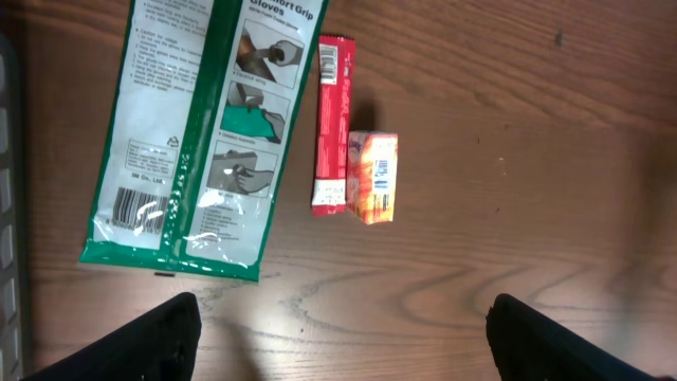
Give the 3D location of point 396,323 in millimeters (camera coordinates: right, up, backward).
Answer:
(61, -146, -379)

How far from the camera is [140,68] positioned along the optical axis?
9.75 inches

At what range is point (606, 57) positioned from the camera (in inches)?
15.39

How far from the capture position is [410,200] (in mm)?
353

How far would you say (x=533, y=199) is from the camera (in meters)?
0.401

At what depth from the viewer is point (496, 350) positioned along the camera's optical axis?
0.091m

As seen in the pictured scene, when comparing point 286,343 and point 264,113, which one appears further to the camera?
point 286,343

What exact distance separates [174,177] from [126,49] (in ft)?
0.318

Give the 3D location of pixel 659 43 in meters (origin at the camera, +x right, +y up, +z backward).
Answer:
(0.383, 0.178, -0.410)

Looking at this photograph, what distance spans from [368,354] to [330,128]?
0.819 feet

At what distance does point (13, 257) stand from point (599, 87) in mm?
568

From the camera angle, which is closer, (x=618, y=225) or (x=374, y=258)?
(x=374, y=258)

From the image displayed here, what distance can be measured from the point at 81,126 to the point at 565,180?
1.613 feet

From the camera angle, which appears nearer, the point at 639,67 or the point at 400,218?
the point at 400,218

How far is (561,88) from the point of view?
381mm

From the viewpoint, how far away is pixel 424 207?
0.359 m

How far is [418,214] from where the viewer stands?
35.9 cm

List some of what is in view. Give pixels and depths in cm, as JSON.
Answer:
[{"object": "small orange box", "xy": [372, 176], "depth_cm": 27.9}, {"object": "red packet", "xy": [335, 122], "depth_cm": 30.3}]
